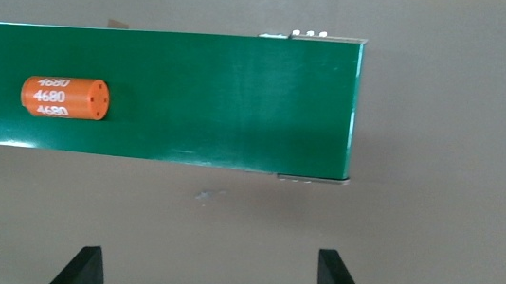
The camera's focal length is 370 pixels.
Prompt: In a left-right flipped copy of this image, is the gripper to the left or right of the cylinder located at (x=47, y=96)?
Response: Left

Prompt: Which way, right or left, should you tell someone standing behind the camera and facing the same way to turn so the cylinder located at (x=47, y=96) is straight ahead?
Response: Left

